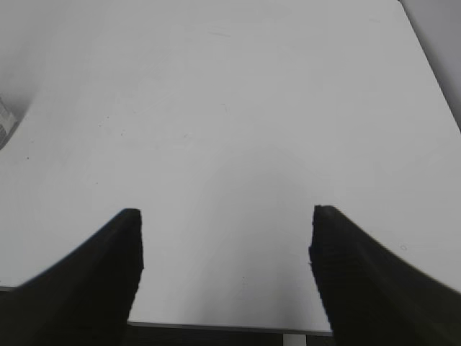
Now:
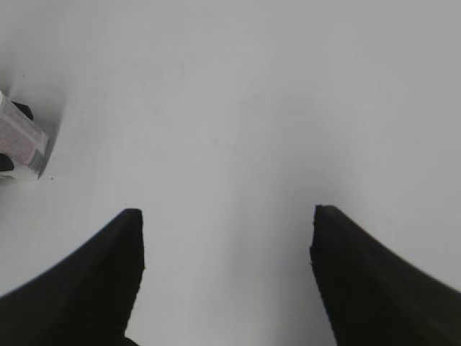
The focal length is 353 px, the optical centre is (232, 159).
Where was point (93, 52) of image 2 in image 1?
[66, 55]
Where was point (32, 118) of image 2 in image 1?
[2, 99]
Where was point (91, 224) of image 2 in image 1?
[47, 192]
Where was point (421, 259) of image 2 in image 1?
hidden
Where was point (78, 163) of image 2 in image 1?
[40, 141]
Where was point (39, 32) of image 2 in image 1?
[17, 35]
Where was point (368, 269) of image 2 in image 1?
on the gripper
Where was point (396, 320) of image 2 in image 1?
on the gripper
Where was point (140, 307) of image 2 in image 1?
hidden
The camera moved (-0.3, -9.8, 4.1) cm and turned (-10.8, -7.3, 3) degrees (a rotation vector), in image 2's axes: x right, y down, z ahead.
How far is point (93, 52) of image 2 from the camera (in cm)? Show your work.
Same point in image 1: (66, 55)
Lens distortion: small
Corrected for the turn = (66, 55) rotated by (10.8, 7.3, -3) degrees = (101, -6)
Disparity in y = -6 - 52 = -58 px
Pixels from centre = -6 - 159 = -165 px
Depth = (focal length × move down - pixels from centre × move ahead) / disparity = (353 × (-9.8) - (-165) × 4.1) / (-58) = (-3459.4 - (-676.5)) / (-58) = -2782.9 / (-58) = 48.0 cm
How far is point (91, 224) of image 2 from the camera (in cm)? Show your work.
Same point in image 1: (47, 192)
Lens distortion: small
Corrected for the turn = (47, 192) rotated by (10.8, 7.3, -3) degrees = (102, 133)
Disparity in y = 133 - 224 = -91 px
Pixels from centre = 133 - 159 = -26 px
Depth = (focal length × move down - pixels from centre × move ahead) / disparity = (353 × (-9.8) - (-26) × 4.1) / (-91) = (-3459.4 - (-106.6)) / (-91) = -3352.8 / (-91) = 36.8 cm
